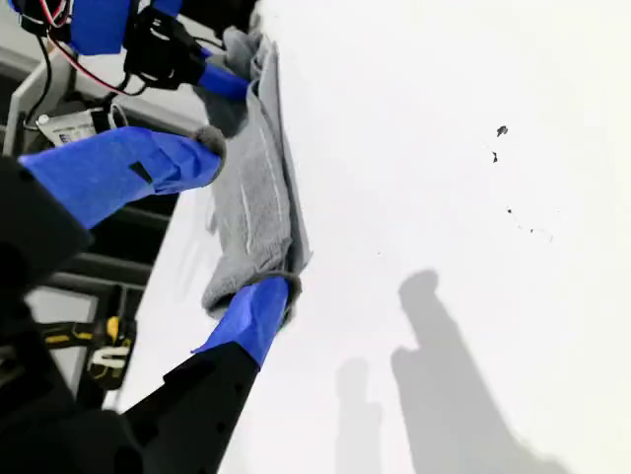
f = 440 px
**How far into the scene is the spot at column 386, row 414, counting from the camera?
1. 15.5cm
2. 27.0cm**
1

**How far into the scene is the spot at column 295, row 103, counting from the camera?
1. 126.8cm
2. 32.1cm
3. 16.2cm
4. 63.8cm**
2

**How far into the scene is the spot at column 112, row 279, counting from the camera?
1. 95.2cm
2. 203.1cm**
2

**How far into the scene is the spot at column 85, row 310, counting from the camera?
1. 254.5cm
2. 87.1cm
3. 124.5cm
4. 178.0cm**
4

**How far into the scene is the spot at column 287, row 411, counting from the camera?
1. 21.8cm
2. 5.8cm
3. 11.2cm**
1

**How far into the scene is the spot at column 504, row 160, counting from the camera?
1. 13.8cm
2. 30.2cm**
1

